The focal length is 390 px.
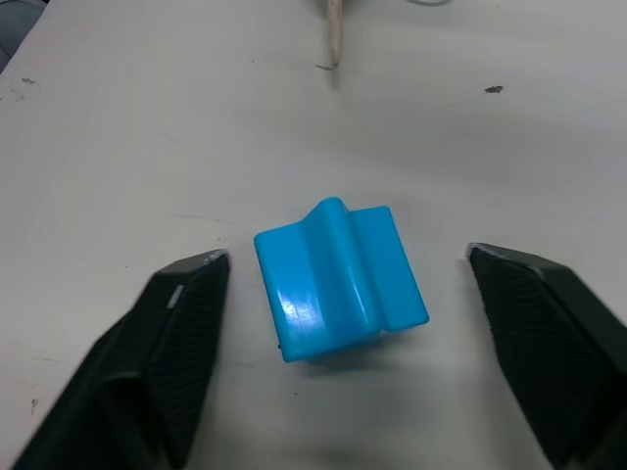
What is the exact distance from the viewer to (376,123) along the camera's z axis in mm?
124

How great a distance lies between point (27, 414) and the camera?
0.09 m

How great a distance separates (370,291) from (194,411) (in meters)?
0.04

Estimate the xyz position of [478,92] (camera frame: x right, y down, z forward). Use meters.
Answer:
(0.057, -0.048, 0.131)

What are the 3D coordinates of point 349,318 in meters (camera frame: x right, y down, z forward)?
(0.007, 0.018, 0.078)

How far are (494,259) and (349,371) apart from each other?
0.04 m

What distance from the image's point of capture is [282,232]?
91mm

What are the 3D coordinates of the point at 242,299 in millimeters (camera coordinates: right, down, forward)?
(-18, 17, 100)

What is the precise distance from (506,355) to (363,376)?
0.105 ft

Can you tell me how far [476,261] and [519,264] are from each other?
15 millimetres

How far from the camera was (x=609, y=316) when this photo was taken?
6.3cm

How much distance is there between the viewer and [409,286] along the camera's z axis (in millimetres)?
86

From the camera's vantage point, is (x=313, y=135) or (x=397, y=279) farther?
(x=313, y=135)

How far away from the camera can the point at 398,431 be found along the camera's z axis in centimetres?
8.7

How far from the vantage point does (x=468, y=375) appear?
0.09 m

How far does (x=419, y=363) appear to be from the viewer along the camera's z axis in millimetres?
93

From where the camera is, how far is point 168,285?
0.235 ft

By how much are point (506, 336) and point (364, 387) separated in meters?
0.03

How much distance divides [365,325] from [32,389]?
0.08 metres

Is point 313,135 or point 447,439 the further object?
point 313,135

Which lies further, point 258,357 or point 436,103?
point 436,103
